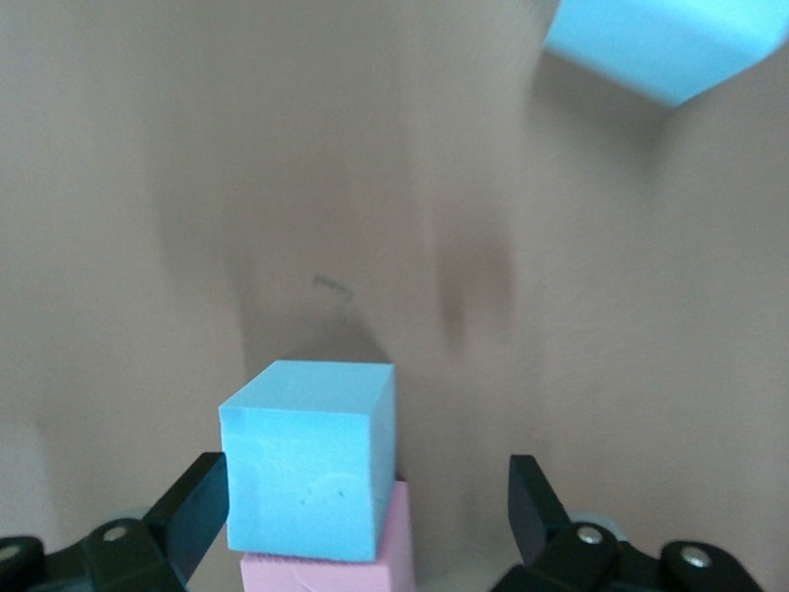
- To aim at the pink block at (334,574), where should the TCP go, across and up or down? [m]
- left: 0.014 metres and down: 0.044 metres
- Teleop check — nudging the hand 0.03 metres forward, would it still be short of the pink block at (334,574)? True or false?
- false
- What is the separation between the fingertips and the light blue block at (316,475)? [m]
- 0.023 metres
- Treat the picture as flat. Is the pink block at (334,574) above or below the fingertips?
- below
